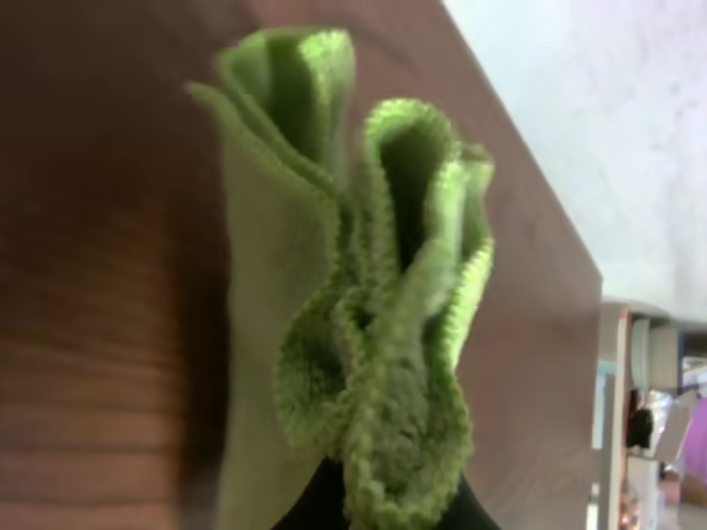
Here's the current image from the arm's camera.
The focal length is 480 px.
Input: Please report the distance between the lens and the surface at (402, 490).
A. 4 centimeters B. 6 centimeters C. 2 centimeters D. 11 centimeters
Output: B
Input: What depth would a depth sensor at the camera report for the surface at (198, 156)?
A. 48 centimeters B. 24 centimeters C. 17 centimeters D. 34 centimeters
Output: C
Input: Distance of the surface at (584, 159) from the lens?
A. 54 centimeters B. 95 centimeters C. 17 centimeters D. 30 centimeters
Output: A
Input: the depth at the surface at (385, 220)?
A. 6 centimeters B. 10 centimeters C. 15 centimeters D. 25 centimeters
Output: B
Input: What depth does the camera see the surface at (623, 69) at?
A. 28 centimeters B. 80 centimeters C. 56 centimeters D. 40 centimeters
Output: D
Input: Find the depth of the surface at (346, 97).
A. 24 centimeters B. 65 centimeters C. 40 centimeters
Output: A
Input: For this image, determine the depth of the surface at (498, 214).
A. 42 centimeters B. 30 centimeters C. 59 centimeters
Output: A
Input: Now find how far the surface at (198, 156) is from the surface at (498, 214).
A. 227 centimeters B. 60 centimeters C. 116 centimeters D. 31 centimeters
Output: D
